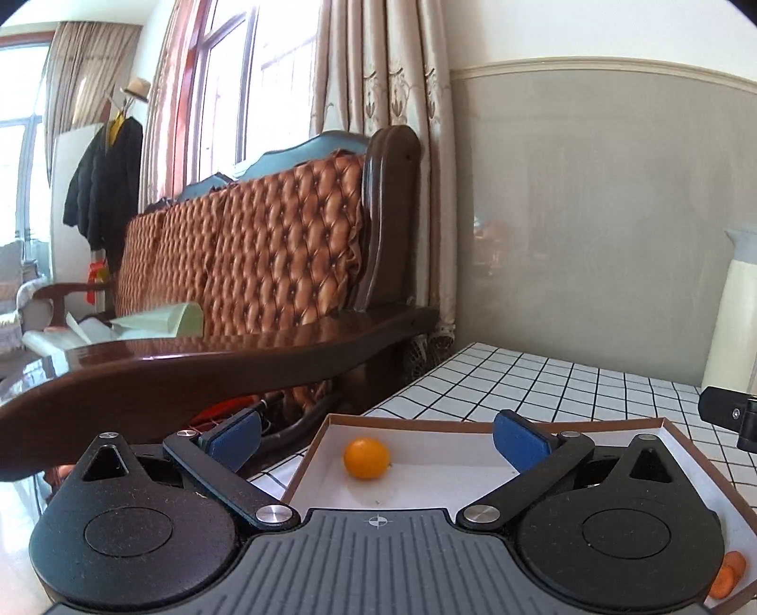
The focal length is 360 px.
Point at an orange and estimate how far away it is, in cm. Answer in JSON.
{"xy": [366, 458], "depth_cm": 27.1}
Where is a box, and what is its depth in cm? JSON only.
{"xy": [426, 426], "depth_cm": 28.9}
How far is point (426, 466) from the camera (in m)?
0.29
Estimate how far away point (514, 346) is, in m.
0.64
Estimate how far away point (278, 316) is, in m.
0.64
